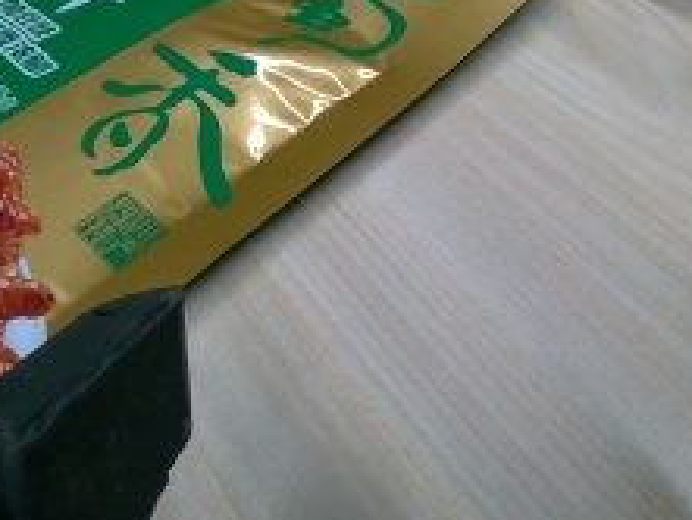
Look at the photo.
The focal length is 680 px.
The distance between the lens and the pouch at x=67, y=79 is 15.9cm.
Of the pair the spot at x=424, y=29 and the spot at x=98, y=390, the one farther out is the spot at x=424, y=29.
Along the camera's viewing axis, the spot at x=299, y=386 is 12.9cm out.
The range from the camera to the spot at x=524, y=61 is 16.9cm.
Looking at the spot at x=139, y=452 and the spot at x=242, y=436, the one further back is the spot at x=242, y=436.
